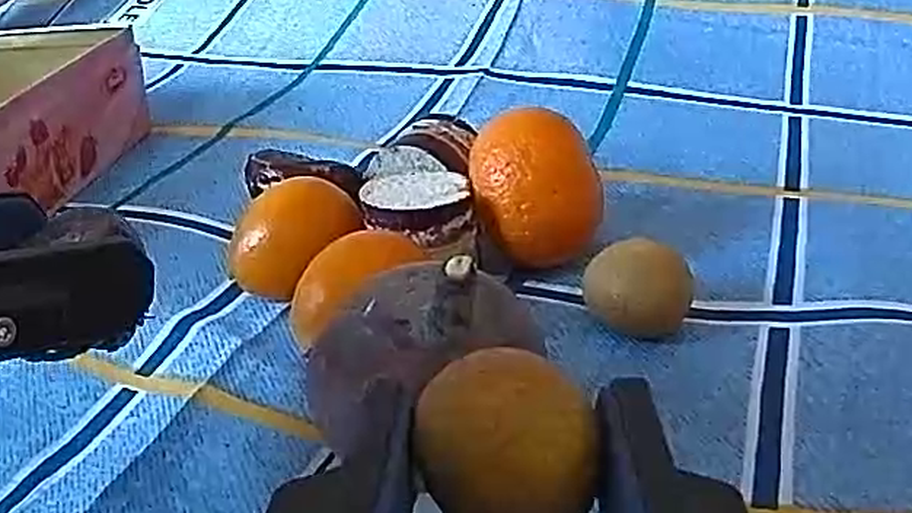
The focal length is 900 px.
Prompt: Is the small yellow fruit @ 635,284 or the small dull orange fruit @ 531,172 longer in real life?
Response: The small dull orange fruit

Prompt: To get the yellow round fruit @ 506,435 to the small dull orange fruit @ 531,172, which way does it have to go in the frame: down or up?
Response: Up

Prompt: The small dull orange fruit @ 531,172 is the goal; which way does the yellow round fruit @ 506,435 move relative to the camera: farther or closer?
Response: Farther

Prompt: With the small dull orange fruit @ 531,172 as the fixed target, is the small yellow fruit @ 635,284 moved down or up in the image?
Response: Up

Prompt: camera-relative depth of the yellow round fruit @ 506,435 versus the small yellow fruit @ 635,284: closer or farther?
Response: Closer

